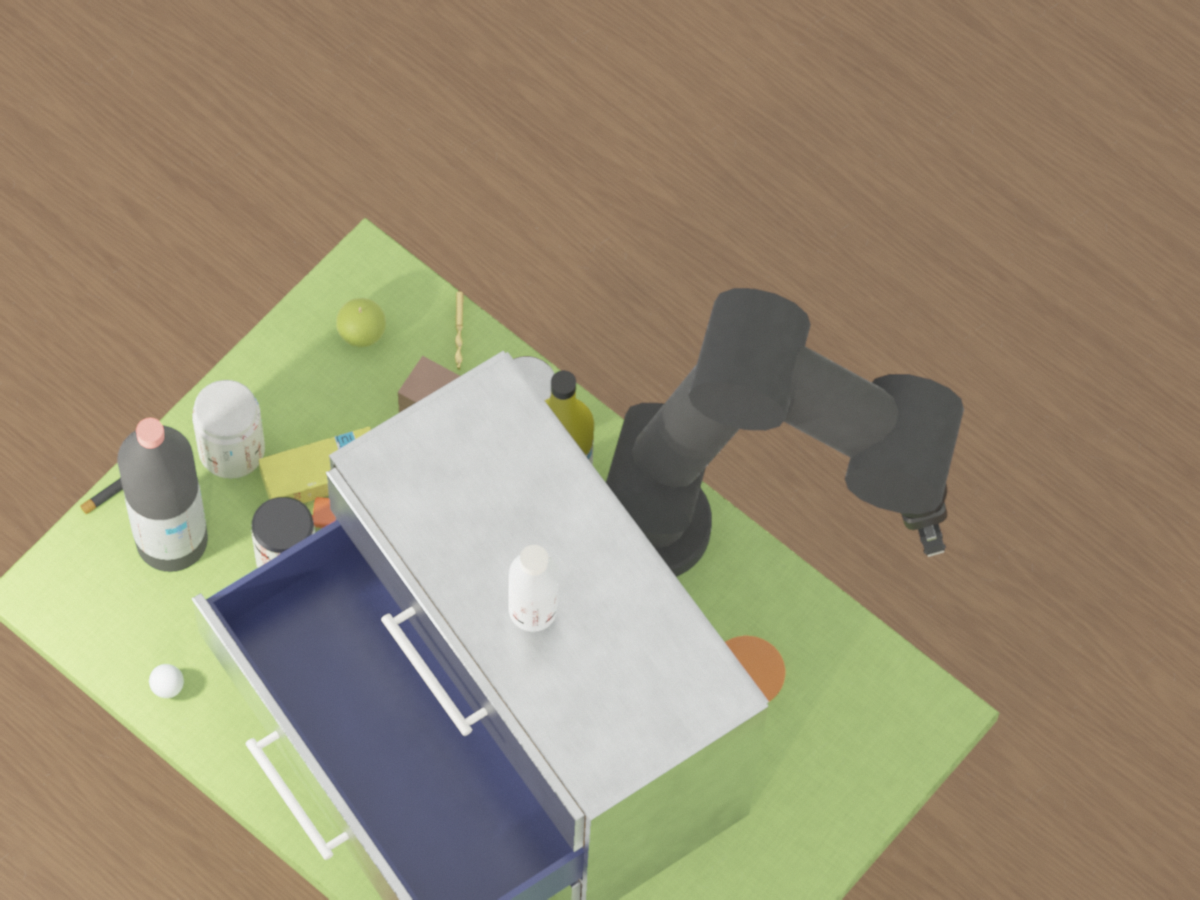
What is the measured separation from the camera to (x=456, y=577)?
13.779 ft

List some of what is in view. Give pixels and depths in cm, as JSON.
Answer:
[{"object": "bottle", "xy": [533, 589], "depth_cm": 407.8}, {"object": "jar", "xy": [228, 429], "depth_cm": 452.6}]

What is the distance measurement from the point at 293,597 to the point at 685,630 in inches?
20.43

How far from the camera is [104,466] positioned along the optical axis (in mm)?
5602

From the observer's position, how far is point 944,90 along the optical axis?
19.367 ft

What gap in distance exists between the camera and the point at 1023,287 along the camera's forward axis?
226.84 inches

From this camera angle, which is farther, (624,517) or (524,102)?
(524,102)

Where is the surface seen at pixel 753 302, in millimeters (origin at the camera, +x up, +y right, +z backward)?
(160, 166, -4113)

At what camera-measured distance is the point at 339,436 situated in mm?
4619

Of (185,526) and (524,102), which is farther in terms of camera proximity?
(524,102)

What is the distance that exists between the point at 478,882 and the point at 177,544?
1.861 feet

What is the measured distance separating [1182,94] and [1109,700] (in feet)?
3.358

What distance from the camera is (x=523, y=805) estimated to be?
14.213 ft

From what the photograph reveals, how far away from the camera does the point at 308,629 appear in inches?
173.89

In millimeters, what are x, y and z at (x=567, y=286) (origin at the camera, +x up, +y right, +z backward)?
(247, -49, -5745)

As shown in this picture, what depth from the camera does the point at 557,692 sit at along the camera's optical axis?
4.146m

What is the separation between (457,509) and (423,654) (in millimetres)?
247

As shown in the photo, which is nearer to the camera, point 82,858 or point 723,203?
point 82,858
